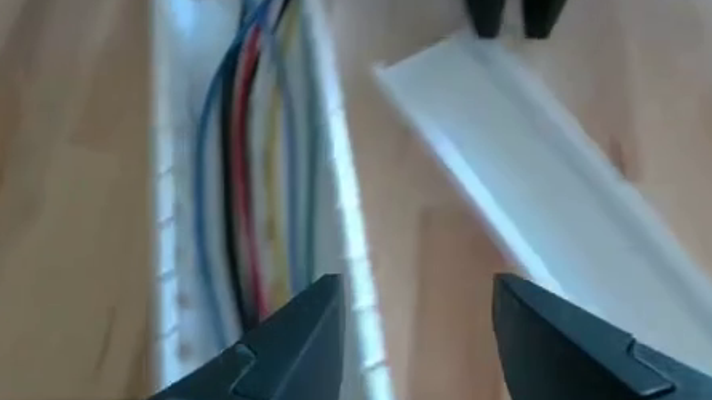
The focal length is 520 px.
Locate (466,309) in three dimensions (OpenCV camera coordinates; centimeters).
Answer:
(3.8, 3.7, 17.5)

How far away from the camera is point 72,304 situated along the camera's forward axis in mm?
169

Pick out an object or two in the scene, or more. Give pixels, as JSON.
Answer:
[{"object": "cables", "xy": [247, 162]}]

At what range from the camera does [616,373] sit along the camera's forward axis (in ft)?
0.205

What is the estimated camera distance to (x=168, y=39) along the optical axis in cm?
21.3

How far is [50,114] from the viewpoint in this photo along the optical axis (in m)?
0.197

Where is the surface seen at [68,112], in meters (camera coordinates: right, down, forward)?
(-0.107, -0.033, 0.197)

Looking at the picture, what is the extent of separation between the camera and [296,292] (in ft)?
0.572

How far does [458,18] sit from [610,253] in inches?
4.63

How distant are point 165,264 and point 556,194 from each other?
143mm

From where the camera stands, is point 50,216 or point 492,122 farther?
point 492,122

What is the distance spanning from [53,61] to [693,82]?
0.265 m

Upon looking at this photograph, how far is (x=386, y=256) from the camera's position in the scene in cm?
18.1

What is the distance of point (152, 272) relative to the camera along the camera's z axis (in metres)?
0.174

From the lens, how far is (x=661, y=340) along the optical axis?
17.4cm

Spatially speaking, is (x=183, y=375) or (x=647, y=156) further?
(x=647, y=156)

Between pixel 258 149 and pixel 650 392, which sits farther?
pixel 258 149

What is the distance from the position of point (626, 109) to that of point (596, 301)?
8.6 cm
